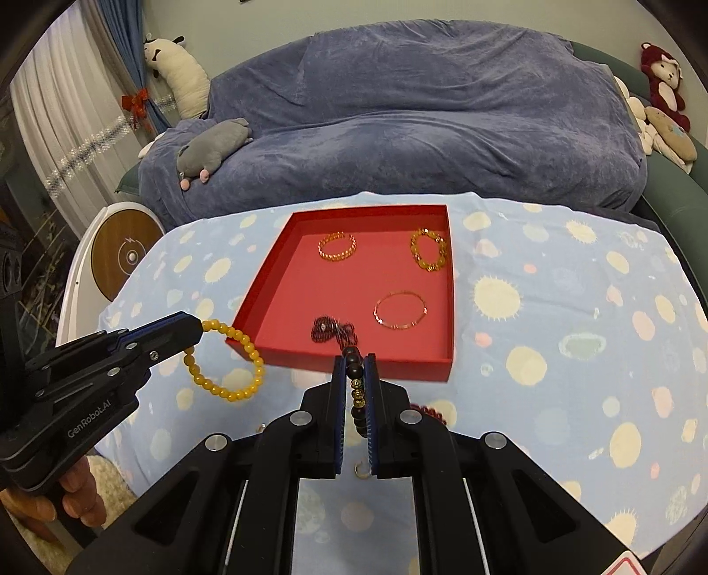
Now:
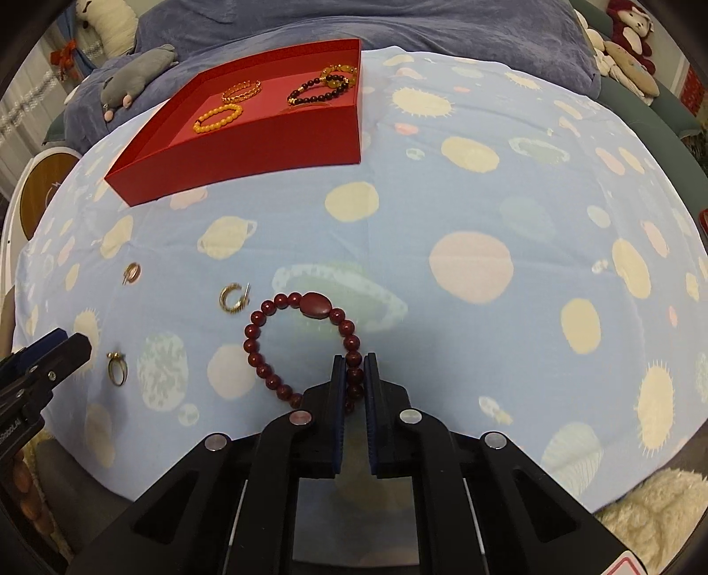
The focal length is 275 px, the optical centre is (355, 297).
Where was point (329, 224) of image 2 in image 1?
hidden
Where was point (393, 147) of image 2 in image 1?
[471, 364]
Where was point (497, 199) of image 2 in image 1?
[535, 412]
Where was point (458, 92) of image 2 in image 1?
[527, 274]
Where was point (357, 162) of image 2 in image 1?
[446, 381]
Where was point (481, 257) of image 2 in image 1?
hidden
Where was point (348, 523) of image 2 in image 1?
out of view
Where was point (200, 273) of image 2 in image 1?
hidden
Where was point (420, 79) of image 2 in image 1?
[496, 257]
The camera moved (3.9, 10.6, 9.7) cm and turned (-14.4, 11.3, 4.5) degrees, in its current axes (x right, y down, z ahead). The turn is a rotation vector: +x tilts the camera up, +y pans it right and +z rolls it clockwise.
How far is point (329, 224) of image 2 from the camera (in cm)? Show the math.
Same point in image 1: hidden, so can't triangulate
Depth by eye ≈ 16.1 cm
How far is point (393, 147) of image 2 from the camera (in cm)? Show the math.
Same point in image 1: (471, 364)
Lens distortion: too large to triangulate
Depth by eye ≈ 18.7 cm
